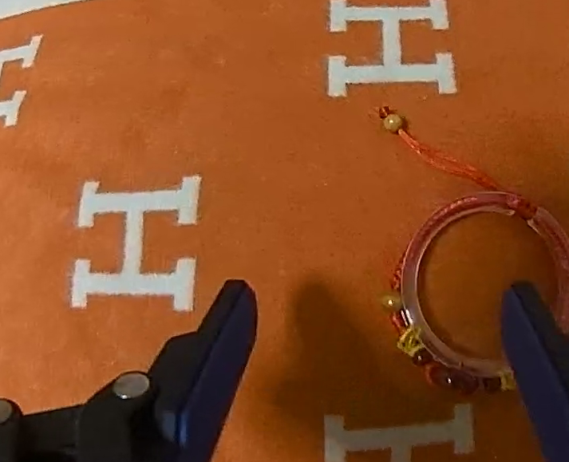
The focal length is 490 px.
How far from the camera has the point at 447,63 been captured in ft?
0.53

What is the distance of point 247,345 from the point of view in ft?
0.38

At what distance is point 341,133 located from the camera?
160 millimetres

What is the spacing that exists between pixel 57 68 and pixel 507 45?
18.1 centimetres

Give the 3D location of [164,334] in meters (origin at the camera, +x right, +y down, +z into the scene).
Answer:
(-0.039, 0.033, 0.152)

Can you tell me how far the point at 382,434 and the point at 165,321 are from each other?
7.5 centimetres

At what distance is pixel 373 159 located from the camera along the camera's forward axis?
6.15 inches

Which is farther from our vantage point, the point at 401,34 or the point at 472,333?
the point at 401,34

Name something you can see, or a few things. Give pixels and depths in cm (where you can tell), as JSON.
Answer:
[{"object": "pink bangle", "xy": [491, 278]}, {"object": "orange blanket", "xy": [248, 122], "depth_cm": 16.5}, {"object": "red cord bracelet", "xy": [440, 162]}]

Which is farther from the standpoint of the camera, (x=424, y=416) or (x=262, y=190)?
(x=262, y=190)

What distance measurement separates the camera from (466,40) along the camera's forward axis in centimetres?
16.2

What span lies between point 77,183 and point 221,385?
10.6 centimetres

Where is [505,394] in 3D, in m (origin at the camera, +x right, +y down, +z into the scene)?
(0.066, 0.053, 0.135)

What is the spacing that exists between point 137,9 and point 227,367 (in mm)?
152

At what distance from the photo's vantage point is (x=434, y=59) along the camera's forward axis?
0.16m

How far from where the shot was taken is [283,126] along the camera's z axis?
0.16m

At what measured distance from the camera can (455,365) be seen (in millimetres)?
135
